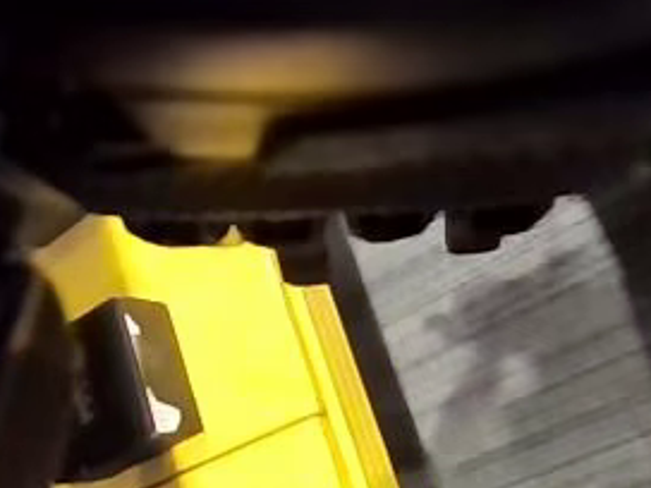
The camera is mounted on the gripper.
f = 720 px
Q1. How long would a straight line from the point at (645, 343) to the point at (611, 486) be (centimetres)? Round it.
A1. 12 cm

Q2. How long would a straight line from the point at (202, 321) to the point at (204, 383) be (centimetres)? Round it.
A2. 5 cm

Q3. How long would a straight line from the point at (214, 20) to the point at (32, 312) be (centimetres)? Round it.
A3. 3 cm

